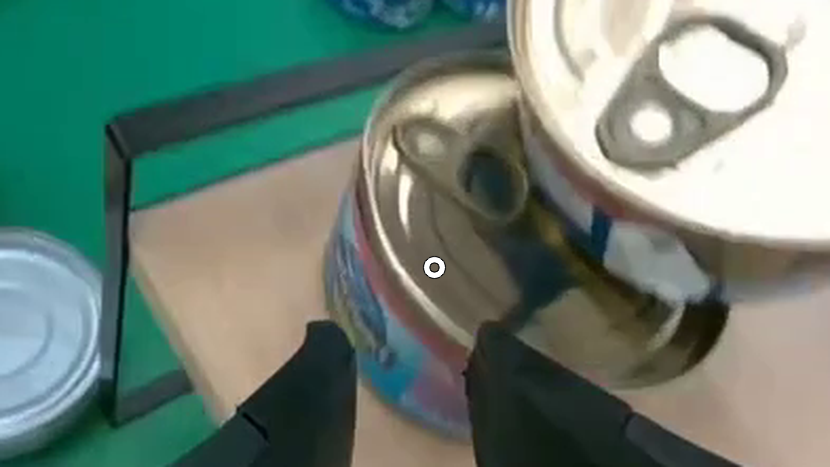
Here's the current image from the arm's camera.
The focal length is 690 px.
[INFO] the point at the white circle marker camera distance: 13 centimetres
